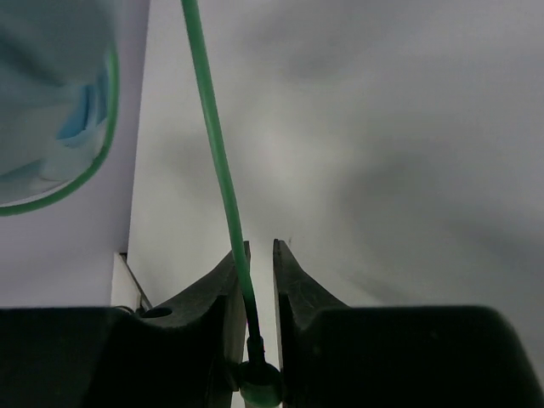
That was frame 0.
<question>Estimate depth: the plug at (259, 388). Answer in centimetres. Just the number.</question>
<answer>10.0</answer>
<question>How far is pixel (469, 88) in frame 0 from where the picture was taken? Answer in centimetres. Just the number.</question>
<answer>13.0</answer>
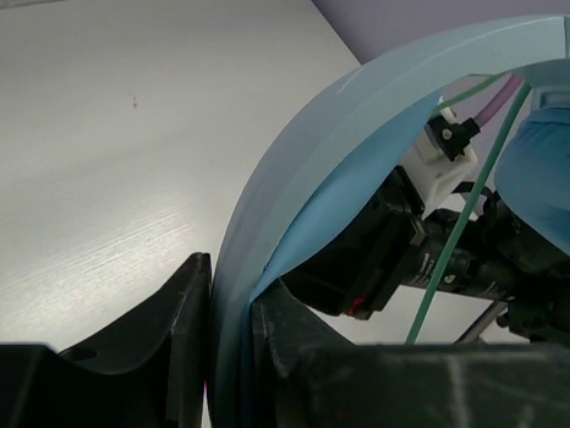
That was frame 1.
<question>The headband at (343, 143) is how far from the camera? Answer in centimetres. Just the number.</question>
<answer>10.4</answer>
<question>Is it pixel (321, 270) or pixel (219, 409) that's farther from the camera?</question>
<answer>pixel (321, 270)</answer>
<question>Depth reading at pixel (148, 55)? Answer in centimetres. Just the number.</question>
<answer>67.3</answer>
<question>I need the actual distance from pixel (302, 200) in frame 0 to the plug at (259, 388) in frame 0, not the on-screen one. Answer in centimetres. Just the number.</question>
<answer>12.8</answer>
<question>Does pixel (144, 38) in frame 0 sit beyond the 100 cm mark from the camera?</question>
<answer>No</answer>
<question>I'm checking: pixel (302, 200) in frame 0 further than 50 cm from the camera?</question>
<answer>No</answer>
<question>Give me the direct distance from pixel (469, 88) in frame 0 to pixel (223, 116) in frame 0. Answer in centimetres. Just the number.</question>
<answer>21.6</answer>
